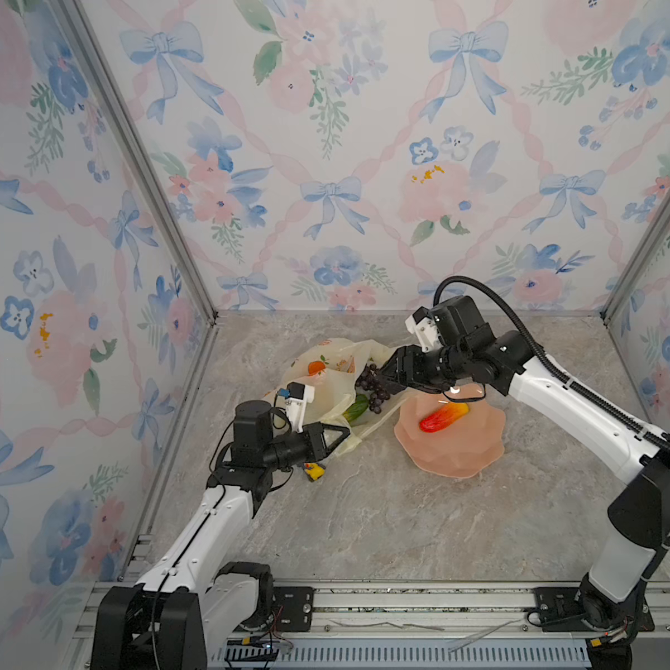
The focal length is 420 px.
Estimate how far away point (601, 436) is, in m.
0.49
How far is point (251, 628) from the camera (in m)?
0.72
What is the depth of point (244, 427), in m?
0.64
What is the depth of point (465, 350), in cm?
64.6
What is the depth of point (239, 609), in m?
0.60
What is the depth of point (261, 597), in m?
0.66
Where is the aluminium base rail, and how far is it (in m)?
(308, 625), 0.738 m
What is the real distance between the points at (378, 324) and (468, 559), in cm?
66.7
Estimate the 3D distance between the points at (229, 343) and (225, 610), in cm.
77.0
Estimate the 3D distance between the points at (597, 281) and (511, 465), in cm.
63.1
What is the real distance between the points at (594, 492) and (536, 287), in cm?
59.5
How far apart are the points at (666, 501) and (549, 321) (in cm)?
86.3
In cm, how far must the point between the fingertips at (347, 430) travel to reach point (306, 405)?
10.4
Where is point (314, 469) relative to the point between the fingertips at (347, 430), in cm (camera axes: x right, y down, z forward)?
-8.1, 10.1, 9.2
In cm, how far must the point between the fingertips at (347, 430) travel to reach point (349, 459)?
16.1
